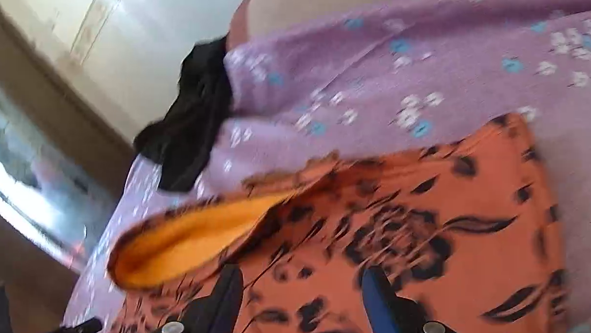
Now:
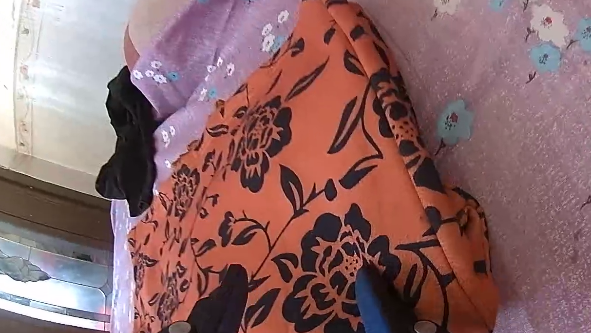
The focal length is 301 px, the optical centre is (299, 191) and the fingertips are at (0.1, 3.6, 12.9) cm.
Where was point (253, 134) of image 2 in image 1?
[391, 237]
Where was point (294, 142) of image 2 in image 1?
[442, 282]
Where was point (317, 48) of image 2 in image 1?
[500, 195]
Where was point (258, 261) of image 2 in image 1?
out of view
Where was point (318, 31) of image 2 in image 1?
[505, 177]
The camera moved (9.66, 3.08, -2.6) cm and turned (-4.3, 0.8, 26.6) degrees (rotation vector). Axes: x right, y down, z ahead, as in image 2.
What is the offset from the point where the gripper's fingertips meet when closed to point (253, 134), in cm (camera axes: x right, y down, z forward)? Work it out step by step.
Same point in image 1: (391, 237)
Lens distortion: small
With the camera's turn undone = (391, 237) rotated by (4.3, -0.8, -26.6) degrees = (392, 170)
Parallax in x = 392 - 253 = 139 px
Pixels from centre = 392 - 299 = 93 px
Depth = (focal length · move right - pixels from centre · move ahead) / parallax = (301 · 9.66 - 93 · (-2.6)) / 139 = (2907.66 - (-241.8)) / 139 = 3149.46 / 139 = 22.7 cm
Right of the camera = (x - centre x) · depth / focal length = (253 - 299) · 22.7 / 301 = -3.5 cm
Down from the camera = (y - centre y) · depth / focal length = (134 - 191) · 22.7 / 301 = -4.3 cm
From the fingertips = (right, down, depth) - fingertips = (-3.5, -4.3, 22.7) - (0.1, 3.6, 12.9) = (-3.6, -7.9, 9.8) cm
Between the fingers? no
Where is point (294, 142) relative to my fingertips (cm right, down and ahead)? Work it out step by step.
Same point in image 1: (442, 282)
Lens distortion: too large to triangulate
Depth ≈ 18.0 cm
Right of the camera = (x - centre x) · depth / focal length = (294 - 299) · 18.0 / 301 = -0.3 cm
Down from the camera = (y - centre y) · depth / focal length = (142 - 191) · 18.0 / 301 = -2.9 cm
From the fingertips = (right, down, depth) - fingertips = (-0.3, -2.9, 18.0) - (0.1, 3.6, 12.9) = (-0.4, -6.5, 5.1) cm
Between the fingers? no
